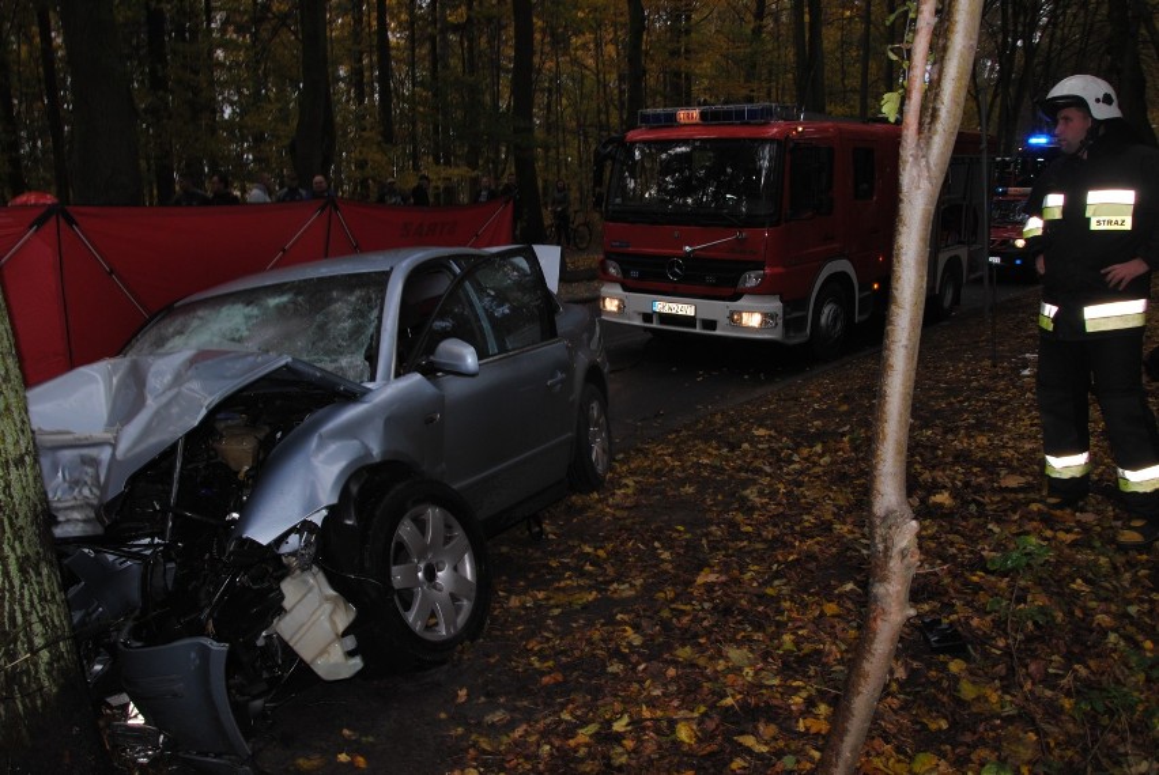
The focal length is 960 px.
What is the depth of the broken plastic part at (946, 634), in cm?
394.3
